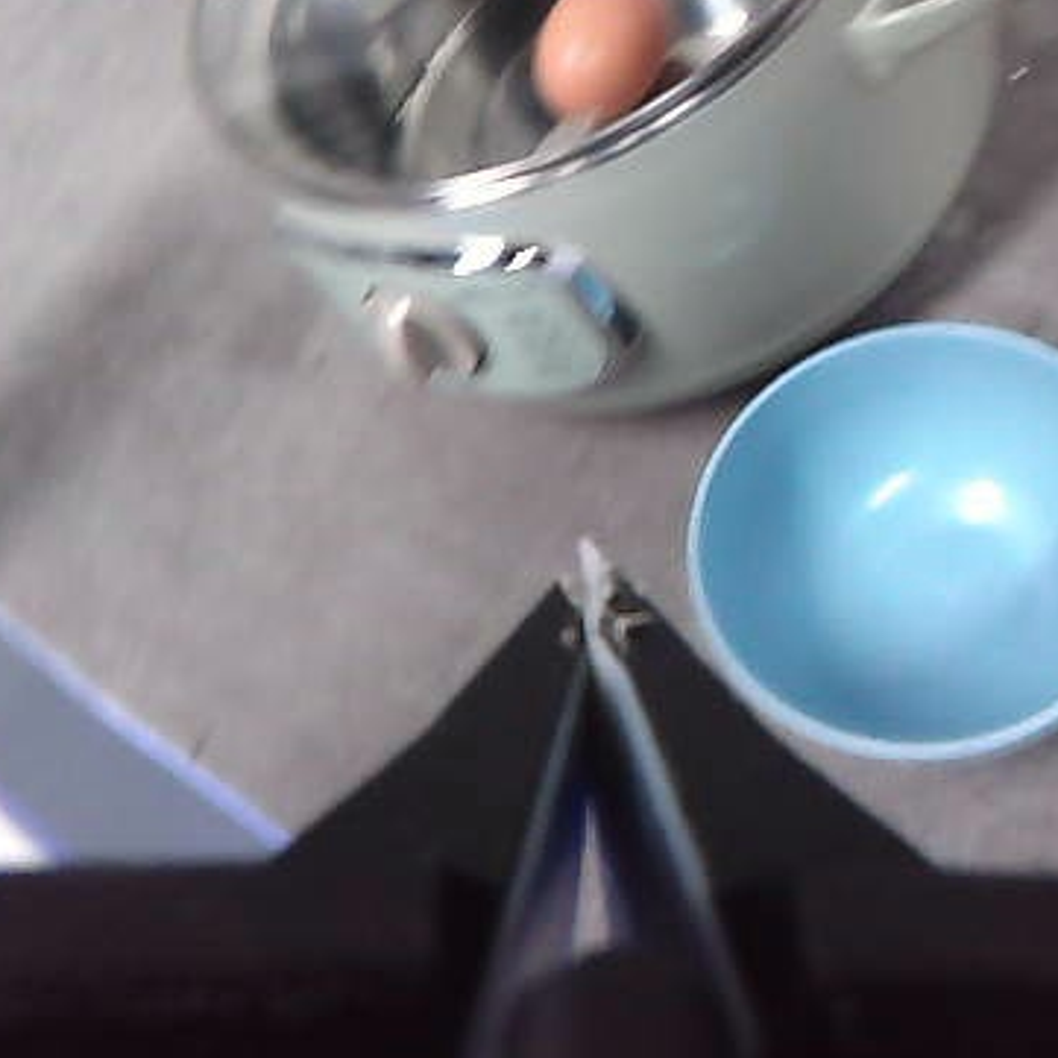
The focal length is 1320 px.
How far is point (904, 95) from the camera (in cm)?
36.9
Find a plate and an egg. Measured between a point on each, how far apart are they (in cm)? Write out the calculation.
Plate: at (924, 531), depth ~ 38.0 cm
Egg: at (608, 45), depth ~ 43.9 cm
Gap across the image ~ 17.9 cm
Depth gap = 43.9 - 38.0 = 5.9 cm
Total distance = sqrt(gap across the image**2 + depth gap**2) = sqrt(17.9**2 + 5.9**2) = 18.8 cm
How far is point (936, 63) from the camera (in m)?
0.373
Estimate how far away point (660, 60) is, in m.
0.453
